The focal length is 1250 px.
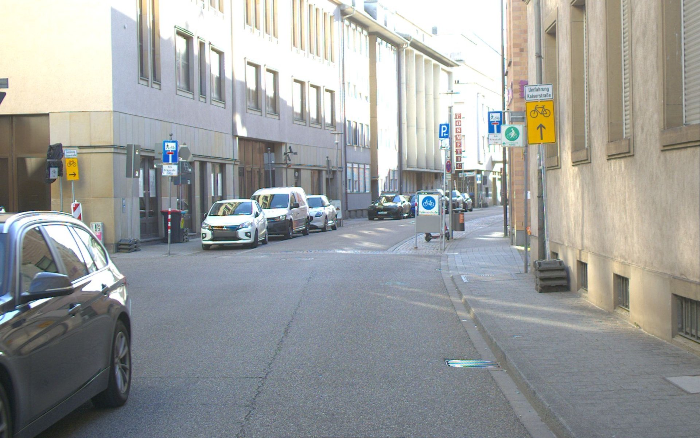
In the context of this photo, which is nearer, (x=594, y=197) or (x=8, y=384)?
(x=8, y=384)

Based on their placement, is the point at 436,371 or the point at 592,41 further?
the point at 592,41

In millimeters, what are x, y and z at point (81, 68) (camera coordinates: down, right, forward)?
(-4088, -7526, 35347)

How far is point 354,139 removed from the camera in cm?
6963

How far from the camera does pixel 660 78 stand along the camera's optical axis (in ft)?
40.0

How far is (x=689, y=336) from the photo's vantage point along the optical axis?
1145 cm

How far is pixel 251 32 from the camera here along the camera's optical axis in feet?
168

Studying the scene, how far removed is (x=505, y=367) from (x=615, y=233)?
3938 millimetres

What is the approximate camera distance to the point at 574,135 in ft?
60.4

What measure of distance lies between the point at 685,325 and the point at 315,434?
182 inches

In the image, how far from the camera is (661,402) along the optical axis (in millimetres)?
8774

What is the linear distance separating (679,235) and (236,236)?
26158mm

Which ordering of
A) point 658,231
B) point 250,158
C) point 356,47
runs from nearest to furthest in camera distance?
point 658,231
point 250,158
point 356,47

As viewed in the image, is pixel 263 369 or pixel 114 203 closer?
pixel 263 369

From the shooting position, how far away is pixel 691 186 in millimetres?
11106

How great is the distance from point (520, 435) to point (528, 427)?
365 mm

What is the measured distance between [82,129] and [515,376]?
26203 millimetres

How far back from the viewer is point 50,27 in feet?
116

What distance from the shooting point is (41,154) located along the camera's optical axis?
35.9 metres

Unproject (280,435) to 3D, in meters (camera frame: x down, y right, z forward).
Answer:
(1.44, -0.44, 8.18)

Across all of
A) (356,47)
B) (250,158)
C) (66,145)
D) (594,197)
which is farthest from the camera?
(356,47)

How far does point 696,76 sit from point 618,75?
2931mm

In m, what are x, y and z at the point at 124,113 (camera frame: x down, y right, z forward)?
(-2.83, -6.31, 35.33)
